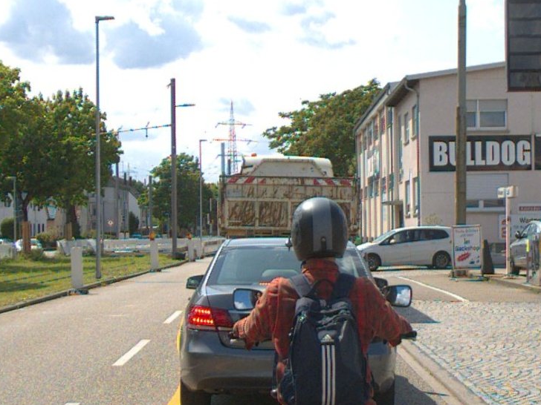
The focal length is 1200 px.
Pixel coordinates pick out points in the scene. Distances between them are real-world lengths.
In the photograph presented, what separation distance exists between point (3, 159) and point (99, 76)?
3164 cm

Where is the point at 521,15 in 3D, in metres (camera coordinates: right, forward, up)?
(5.36, 25.58, 3.80)

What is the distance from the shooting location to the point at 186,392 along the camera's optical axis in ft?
38.0

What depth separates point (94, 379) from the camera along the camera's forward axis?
1267cm

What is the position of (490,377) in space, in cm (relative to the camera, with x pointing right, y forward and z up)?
(230, 1243, -174)

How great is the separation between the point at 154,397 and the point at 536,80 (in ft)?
53.3

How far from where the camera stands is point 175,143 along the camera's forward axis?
70245 millimetres

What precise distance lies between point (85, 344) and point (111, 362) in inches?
99.5

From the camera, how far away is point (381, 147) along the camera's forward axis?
68.1m

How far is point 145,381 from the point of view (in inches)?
488

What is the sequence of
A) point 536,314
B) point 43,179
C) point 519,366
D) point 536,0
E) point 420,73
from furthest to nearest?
1. point 43,179
2. point 420,73
3. point 536,0
4. point 536,314
5. point 519,366

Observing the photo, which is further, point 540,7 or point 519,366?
point 540,7

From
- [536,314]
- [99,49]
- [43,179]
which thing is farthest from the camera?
[43,179]

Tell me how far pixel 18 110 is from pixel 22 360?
45.2m

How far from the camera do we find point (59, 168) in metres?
74.0

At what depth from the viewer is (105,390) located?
38.6ft

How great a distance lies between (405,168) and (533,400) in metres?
45.1

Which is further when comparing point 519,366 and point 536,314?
point 536,314

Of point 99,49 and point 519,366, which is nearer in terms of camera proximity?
point 519,366

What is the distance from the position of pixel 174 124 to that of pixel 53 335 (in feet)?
172

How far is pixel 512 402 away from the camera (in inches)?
419

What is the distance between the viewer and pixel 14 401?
11144mm

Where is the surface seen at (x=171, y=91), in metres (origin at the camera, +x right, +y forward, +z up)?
(-5.76, 70.33, 6.17)
